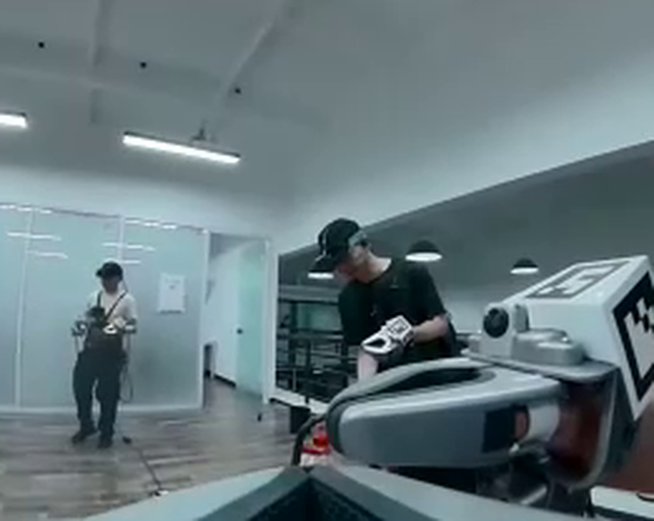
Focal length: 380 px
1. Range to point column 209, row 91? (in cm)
About 412.5 cm.
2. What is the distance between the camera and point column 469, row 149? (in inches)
About 119.6 in from the camera.
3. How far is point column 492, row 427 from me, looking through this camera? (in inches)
Point column 492, row 427 sits about 5.8 in away.
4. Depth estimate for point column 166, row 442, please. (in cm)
Point column 166, row 442 sits about 317.4 cm away.
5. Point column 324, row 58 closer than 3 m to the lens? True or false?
false
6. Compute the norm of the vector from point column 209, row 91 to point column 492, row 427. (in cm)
Around 469.8 cm.
